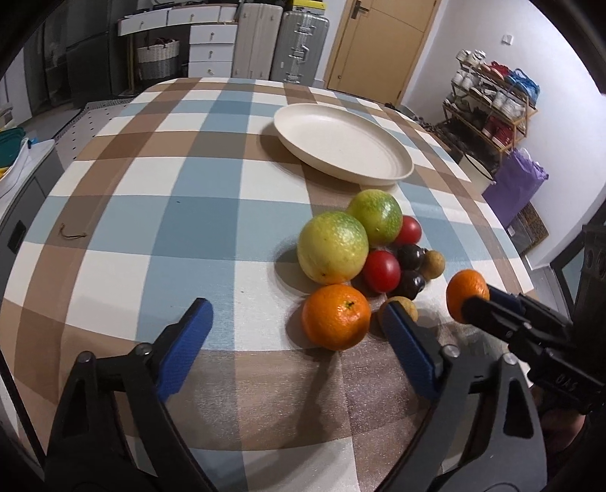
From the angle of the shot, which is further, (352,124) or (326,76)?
(326,76)

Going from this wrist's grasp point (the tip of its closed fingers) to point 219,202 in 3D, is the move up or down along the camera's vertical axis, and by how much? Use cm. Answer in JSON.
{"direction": "up", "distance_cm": 6.5}

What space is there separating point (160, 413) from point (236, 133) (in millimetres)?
303

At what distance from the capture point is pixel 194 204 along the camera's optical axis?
18.8 cm

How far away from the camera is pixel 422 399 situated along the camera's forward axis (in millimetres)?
121

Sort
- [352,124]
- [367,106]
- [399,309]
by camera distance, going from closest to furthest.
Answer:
1. [399,309]
2. [352,124]
3. [367,106]

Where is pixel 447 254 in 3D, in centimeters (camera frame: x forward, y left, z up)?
(22.1, -16.9, -2.0)

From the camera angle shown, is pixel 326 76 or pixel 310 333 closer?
pixel 310 333

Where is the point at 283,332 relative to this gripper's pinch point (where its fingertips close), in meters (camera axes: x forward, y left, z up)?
(0.009, 0.008, -0.026)

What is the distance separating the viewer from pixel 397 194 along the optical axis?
0.267 m

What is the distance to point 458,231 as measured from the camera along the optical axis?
25.6cm

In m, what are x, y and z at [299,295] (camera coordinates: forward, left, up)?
(0.159, -0.002, -0.041)

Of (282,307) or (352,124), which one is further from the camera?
(352,124)

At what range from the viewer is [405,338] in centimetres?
8.2

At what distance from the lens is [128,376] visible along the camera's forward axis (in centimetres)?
4.9

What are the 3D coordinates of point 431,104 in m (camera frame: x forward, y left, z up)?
(1.795, -1.382, 1.352)

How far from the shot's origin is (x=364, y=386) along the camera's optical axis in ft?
0.409

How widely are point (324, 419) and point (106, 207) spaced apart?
0.800ft

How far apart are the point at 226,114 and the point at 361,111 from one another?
1.014 ft

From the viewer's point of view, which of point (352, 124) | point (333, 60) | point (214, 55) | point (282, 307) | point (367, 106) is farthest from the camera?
point (333, 60)

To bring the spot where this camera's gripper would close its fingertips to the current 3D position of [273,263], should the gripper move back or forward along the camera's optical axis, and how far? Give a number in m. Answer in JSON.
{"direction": "forward", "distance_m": 0.039}

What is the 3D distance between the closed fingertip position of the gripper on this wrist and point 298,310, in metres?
0.026

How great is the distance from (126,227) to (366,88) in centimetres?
265.8

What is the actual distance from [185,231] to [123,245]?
5.5cm

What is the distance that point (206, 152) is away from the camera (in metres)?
0.238

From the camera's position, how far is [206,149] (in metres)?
0.242

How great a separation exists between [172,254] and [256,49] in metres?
1.803
